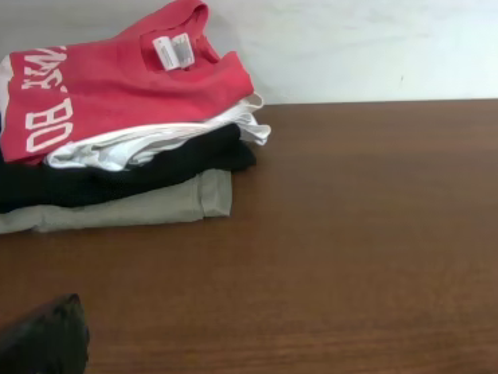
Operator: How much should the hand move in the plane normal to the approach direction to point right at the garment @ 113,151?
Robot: Shift 168 mm left and 93 mm down.
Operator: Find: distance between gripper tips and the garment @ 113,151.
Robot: Estimated at 341 mm.
